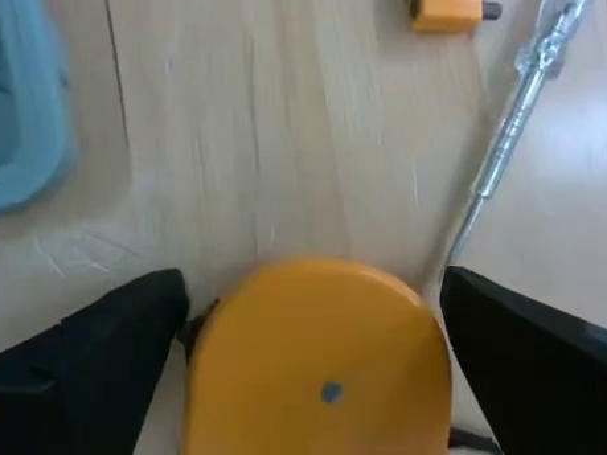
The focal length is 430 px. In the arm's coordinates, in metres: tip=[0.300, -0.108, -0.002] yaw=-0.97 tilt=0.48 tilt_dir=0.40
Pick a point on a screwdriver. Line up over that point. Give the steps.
Screwdriver: pixel (561, 31)
Spot straight below the gripper: (319, 287)
Offset right in the image ~ 0.071 m
Offset up in the image ~ 0.072 m
Image right, in the arm's axes = (cos(yaw), sin(yaw)) = (cos(-0.97), sin(-0.97)) = (0.565, -0.825)
Image up, in the arm's axes = (-sin(yaw), cos(yaw)) = (0.825, 0.565)
Move = offset right * image right + offset up * image up = 0.071 * (0.565, -0.825) + 0.072 * (0.825, 0.565) = (0.100, -0.018) m
Goal = tip + move = (0.300, -0.108) + (0.100, -0.018) = (0.400, -0.126) m
Length of the move = sqrt(0.100**2 + (-0.018)**2) = 0.102 m
Lined up to begin with (within 0.02 m)? 0.102 >= 0.02, so no
